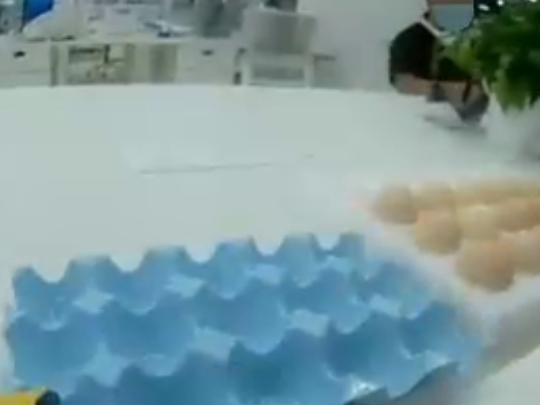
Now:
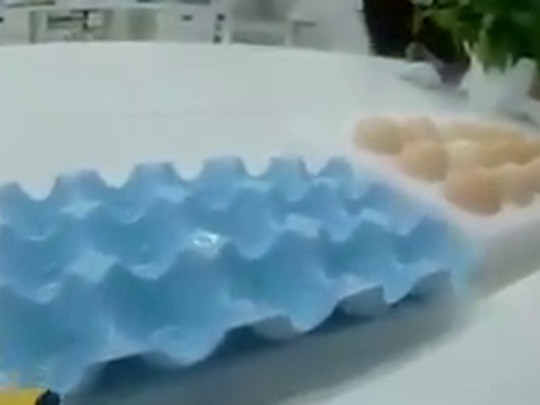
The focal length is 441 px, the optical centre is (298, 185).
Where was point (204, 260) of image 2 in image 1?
[213, 362]
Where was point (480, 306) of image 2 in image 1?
[492, 382]
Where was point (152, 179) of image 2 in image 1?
[165, 263]
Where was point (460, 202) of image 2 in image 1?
[471, 278]
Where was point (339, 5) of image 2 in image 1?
[359, 35]
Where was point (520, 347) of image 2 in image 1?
out of view
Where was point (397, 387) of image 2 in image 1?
out of view
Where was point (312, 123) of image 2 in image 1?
[329, 179]
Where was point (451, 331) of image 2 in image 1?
out of view
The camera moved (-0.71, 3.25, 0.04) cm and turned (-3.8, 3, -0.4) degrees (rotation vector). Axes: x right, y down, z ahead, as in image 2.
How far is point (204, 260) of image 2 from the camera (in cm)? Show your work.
Match in image 1: (213, 362)
Lens distortion: too large to triangulate
Depth ≈ 17.6 cm
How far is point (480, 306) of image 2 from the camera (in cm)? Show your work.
Match in image 1: (492, 382)
Lens distortion: too large to triangulate
Depth ≈ 23.5 cm
